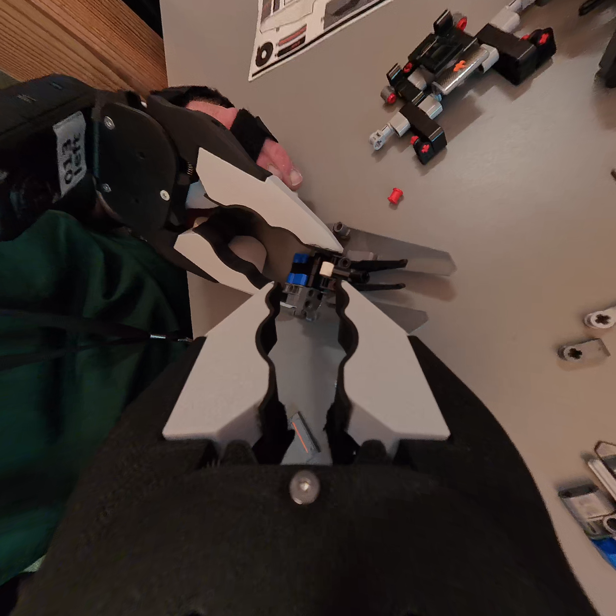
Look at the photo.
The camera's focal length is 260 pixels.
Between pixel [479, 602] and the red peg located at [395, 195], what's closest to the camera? pixel [479, 602]
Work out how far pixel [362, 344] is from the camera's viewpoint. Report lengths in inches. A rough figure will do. around 4in
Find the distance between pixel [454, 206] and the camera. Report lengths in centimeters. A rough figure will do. around 16cm
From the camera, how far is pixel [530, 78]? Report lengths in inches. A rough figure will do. around 6in
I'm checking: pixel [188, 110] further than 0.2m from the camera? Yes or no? no
